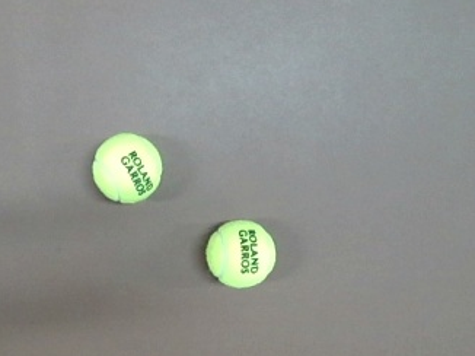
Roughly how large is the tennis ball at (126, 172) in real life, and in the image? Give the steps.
True span ≈ 6.6 cm
Edge pixels: (119, 200), (136, 134)
Span in the image = sqrt((136 - 119)^2 + (200 - 134)^2) = 68 px
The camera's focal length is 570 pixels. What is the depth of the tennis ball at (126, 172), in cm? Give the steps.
Depth = focal length * true span / span in the image = 570 * 6.6 / 68 = 55.3 cm
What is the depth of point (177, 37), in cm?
56.7
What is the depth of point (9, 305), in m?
0.62
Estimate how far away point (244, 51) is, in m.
0.57
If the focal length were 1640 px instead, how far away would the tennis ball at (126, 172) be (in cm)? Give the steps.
Depth = focal length * true span / span in the image = 1640 * 6.6 / 68 = 159.2 cm
